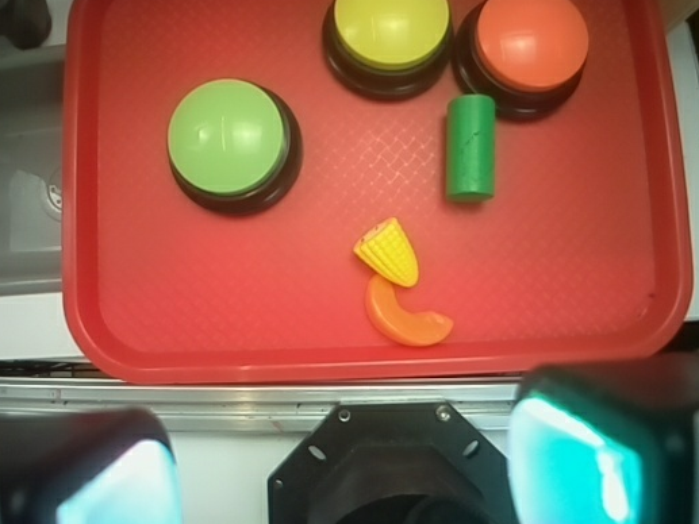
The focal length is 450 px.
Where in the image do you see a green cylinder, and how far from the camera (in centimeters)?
[469,147], 27.1 centimeters

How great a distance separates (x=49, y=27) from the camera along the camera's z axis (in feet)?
1.005

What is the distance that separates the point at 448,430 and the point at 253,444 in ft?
0.405

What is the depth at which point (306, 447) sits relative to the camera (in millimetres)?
267

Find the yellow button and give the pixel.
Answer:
(391, 15)

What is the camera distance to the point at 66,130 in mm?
285

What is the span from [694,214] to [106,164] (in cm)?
40.7

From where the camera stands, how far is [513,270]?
0.292 metres

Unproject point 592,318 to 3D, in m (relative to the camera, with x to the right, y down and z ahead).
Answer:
(0.161, 0.037, 0.289)

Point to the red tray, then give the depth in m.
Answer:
[127, 326], 0.289 m

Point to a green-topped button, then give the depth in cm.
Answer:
(227, 137), 26.0 cm

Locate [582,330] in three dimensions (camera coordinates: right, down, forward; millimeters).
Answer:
(153, 45, 288)

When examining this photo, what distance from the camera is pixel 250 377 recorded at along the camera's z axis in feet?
0.913

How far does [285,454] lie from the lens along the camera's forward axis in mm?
280

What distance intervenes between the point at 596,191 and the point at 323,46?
20.7 centimetres

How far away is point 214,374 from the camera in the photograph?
27.8 centimetres

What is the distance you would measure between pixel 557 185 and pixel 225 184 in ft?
0.706

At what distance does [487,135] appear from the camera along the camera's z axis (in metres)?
0.270

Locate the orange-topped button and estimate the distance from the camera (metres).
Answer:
(526, 39), 0.267 metres

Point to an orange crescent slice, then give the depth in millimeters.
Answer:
(404,319), 281 millimeters
